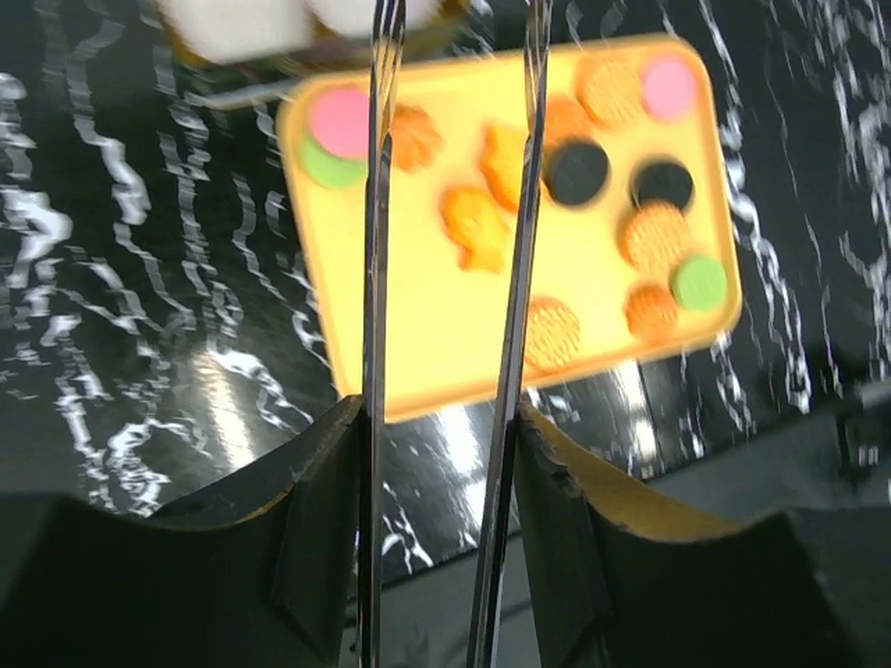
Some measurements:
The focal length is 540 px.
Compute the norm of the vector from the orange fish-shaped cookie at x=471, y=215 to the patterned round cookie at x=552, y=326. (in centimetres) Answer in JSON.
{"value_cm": 9.4}

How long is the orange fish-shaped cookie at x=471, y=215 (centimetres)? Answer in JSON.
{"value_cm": 6.1}

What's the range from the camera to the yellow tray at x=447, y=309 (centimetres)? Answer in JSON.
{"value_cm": 37.0}

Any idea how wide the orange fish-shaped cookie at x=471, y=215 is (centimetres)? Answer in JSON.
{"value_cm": 3.4}

